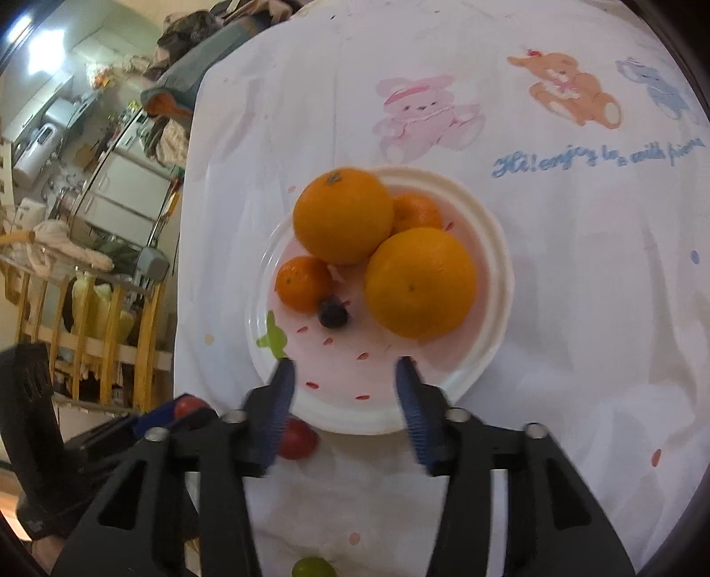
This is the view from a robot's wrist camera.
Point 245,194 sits 30.3 cm from the camera.
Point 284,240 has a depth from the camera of 23.7 cm.
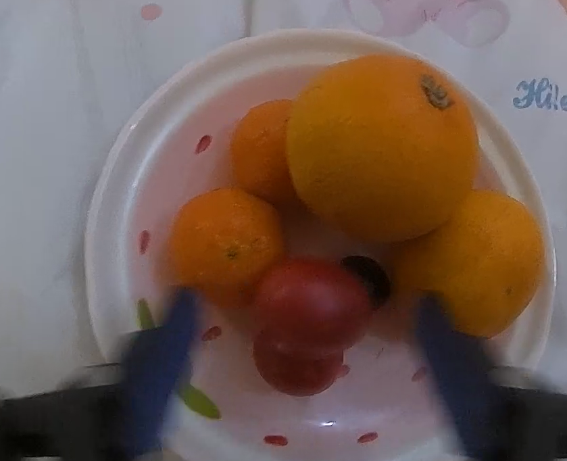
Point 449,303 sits 13.3 cm from the camera.
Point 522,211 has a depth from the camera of 13.8 cm.
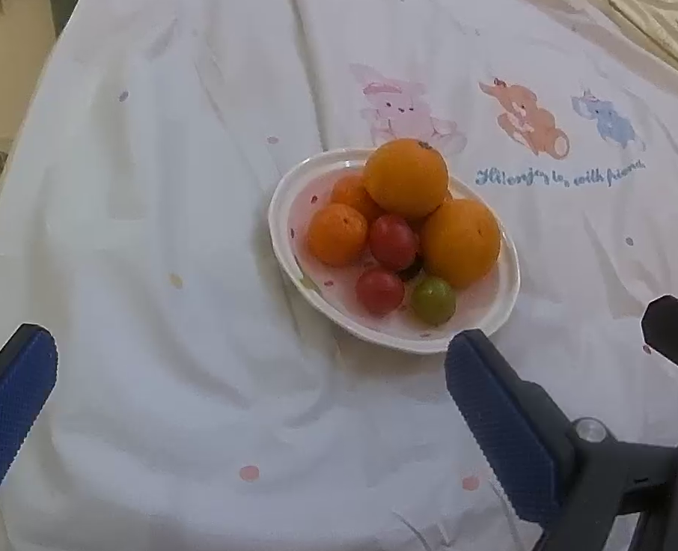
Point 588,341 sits 33.7 cm from the camera.
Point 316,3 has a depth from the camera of 54.2 cm.
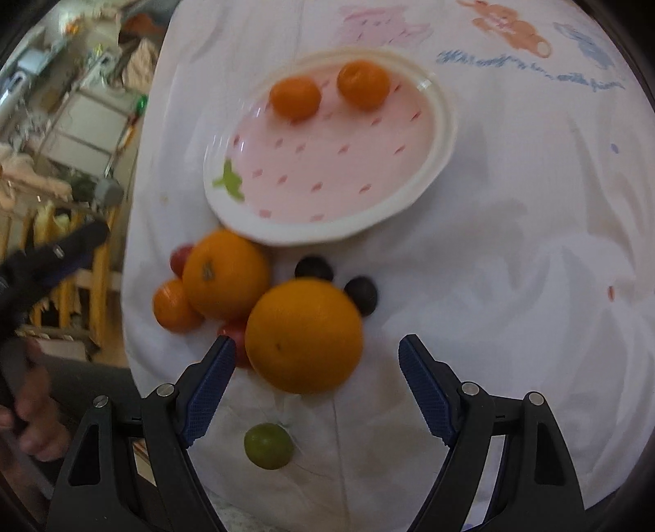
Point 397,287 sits 14.2 cm from the camera.
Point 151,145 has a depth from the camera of 25.1 cm.
